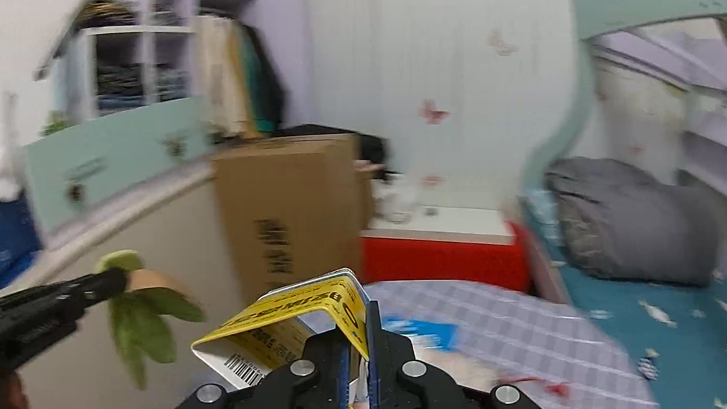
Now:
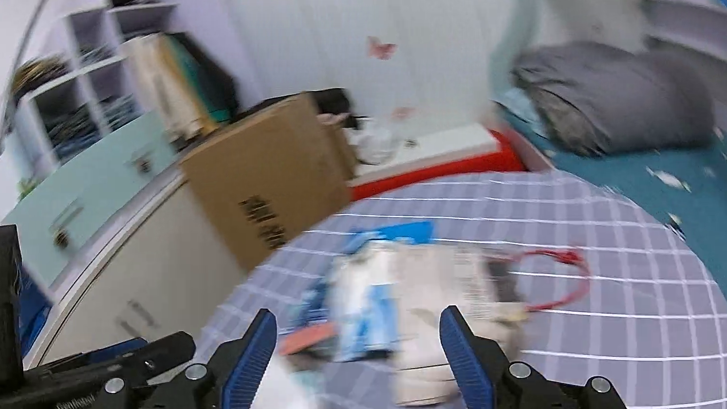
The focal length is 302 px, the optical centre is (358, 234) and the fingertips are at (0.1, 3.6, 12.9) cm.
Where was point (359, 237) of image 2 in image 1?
[394, 324]
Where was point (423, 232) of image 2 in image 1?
[447, 333]
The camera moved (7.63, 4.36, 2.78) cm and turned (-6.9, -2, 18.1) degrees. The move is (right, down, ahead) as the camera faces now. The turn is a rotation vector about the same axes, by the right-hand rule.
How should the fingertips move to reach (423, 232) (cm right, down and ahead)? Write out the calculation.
Match in image 1: (447, 333)
Lens distortion: too large to triangulate
Depth by eye: about 31.8 cm
Right of the camera: about 7.0 cm
Down from the camera: about -0.3 cm
From the fingertips = (right, down, depth) - fingertips = (7.0, -0.3, 31.8) - (0.1, 3.6, 12.9) = (6.9, -3.9, 18.9) cm
Between the fingers? no
